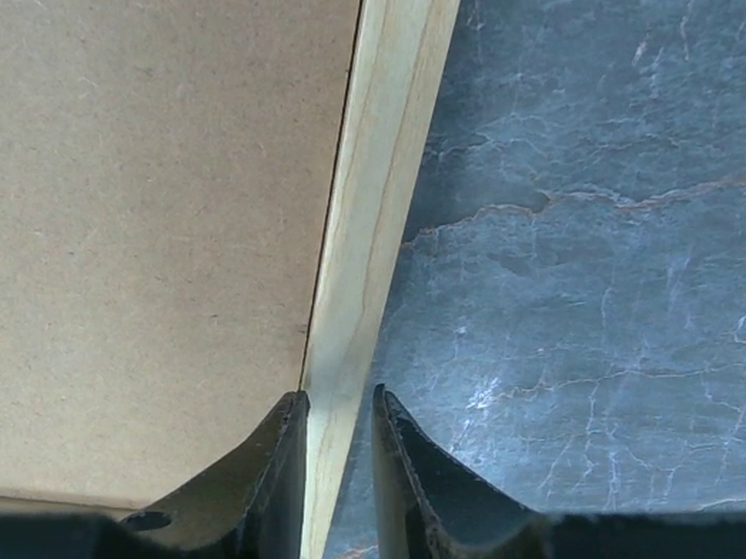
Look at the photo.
> How should I move, left or right, to get my gripper in line with the brown board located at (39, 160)?
left
> Estimate how much forward motion is left before the fingertips draw level with the brown board. Give it in metres. Number only.
0.023
> side-to-side offset of the wooden strip located at (404, 32) from fingertips
Give it in metres. Number only. Use signs: + is right.
+0.012
